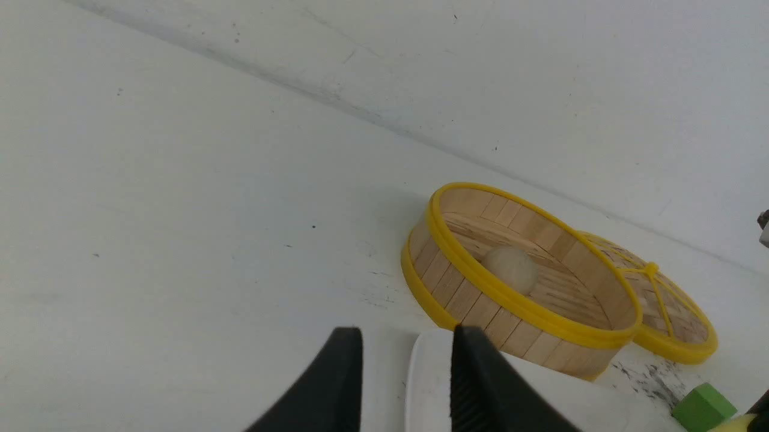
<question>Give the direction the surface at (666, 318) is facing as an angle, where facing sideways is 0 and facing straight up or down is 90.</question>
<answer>about 77 degrees</answer>
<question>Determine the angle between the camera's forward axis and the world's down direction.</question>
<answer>about 63 degrees</answer>
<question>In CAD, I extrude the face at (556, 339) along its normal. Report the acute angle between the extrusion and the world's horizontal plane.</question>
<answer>about 3 degrees</answer>
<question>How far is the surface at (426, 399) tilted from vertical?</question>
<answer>about 84 degrees</answer>
